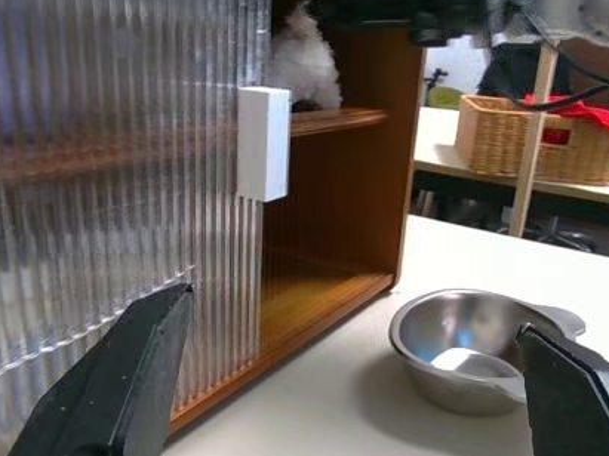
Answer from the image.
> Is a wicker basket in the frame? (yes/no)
yes
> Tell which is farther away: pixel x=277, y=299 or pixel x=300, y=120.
pixel x=277, y=299
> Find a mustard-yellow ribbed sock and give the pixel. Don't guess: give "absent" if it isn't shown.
absent
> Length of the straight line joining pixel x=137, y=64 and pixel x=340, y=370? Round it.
25 centimetres
